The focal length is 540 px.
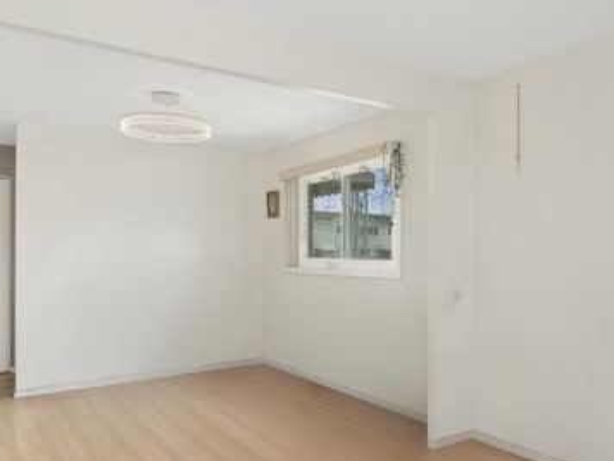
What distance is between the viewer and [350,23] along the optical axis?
108 inches

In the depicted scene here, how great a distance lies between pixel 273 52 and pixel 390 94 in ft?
2.70

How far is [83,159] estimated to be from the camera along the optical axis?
5330 mm

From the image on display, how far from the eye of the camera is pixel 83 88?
12.8 ft

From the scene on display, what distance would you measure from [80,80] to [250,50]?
1.54 metres

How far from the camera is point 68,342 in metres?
5.21

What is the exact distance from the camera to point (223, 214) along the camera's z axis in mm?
6078

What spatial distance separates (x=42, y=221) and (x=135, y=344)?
1.44m

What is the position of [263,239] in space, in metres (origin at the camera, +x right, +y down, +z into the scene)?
(-0.48, 0.10, 6.24)

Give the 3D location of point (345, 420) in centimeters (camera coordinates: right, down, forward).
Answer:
(30, 141, 403)

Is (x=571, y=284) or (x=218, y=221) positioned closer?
(x=571, y=284)

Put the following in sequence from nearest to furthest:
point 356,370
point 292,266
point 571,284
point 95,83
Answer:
point 571,284 → point 95,83 → point 356,370 → point 292,266

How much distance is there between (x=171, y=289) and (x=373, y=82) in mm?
3469

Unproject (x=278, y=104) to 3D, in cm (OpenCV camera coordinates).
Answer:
(-20, -96, 419)

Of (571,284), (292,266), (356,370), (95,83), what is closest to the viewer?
(571,284)

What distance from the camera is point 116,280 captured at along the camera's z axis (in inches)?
217

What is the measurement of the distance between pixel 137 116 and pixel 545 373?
314 cm

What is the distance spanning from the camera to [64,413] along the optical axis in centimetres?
443

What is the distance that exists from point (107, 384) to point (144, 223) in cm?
157

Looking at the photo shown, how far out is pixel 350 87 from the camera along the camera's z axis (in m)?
3.11

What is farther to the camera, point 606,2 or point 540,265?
point 540,265

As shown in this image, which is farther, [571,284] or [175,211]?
[175,211]

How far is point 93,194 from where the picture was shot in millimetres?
5382
